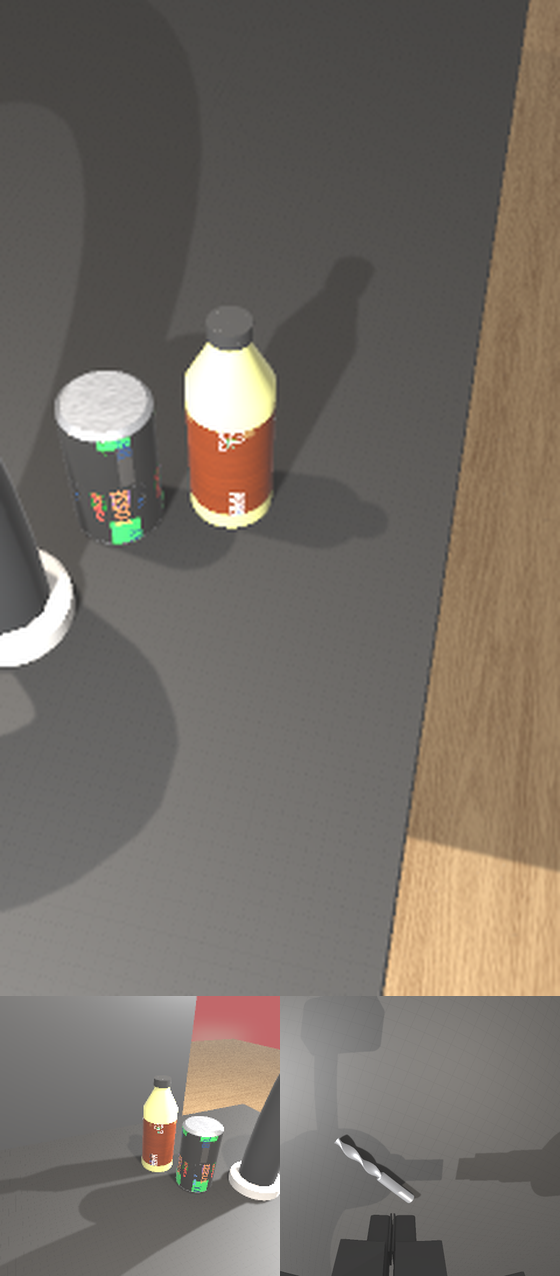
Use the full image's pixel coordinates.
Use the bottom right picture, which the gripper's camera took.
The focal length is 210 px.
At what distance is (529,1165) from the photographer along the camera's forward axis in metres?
0.167

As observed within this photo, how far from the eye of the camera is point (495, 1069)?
0.434 ft

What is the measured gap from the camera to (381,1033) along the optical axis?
11.9 cm

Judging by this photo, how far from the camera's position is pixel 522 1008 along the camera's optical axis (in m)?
0.115

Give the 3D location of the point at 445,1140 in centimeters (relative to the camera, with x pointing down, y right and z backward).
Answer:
(0.3, 1.9, -15.2)

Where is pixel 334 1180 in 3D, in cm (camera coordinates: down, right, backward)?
(3.8, -7.2, -16.1)

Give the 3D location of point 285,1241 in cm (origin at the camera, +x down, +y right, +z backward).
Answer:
(13.3, -16.7, -19.7)

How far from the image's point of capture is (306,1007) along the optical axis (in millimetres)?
105

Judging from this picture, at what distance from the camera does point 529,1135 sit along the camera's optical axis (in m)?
0.155

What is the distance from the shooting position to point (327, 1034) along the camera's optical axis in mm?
115

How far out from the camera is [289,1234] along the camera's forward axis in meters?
0.191

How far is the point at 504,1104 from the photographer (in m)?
0.143

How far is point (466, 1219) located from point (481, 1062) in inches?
5.65

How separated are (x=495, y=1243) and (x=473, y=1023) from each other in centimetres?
22.7

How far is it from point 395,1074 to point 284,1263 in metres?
0.311
